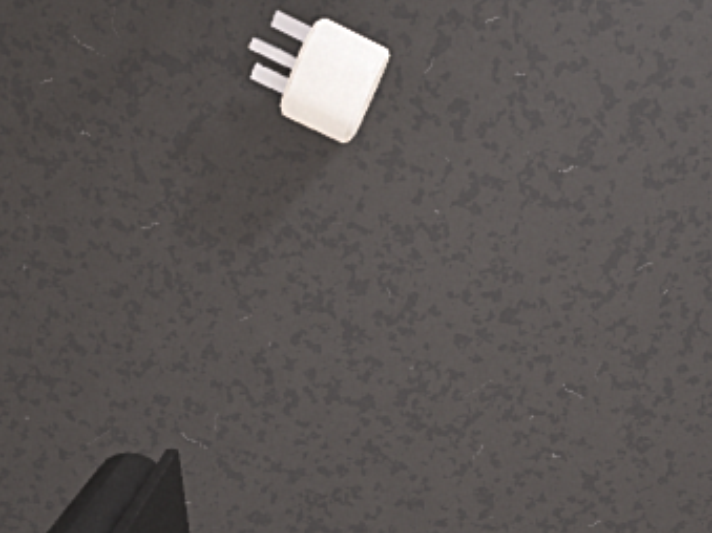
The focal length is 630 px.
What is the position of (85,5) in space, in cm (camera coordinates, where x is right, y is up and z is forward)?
(-10.8, 10.7, 26.7)

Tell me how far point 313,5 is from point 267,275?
0.393 ft

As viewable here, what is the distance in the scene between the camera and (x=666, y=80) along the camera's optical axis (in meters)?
0.250

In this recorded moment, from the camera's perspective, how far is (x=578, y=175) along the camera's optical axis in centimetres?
26.7

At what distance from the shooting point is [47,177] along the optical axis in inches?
11.48

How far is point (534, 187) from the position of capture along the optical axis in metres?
0.270

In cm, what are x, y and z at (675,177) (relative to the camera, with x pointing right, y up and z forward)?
(14.2, 4.0, 26.2)

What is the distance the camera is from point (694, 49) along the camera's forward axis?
245 mm

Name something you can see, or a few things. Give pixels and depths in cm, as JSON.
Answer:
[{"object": "plug", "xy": [324, 74], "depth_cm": 22.4}]

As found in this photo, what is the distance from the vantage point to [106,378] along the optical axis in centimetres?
32.0

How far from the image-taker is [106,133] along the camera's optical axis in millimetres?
283

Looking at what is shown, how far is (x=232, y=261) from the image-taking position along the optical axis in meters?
0.295
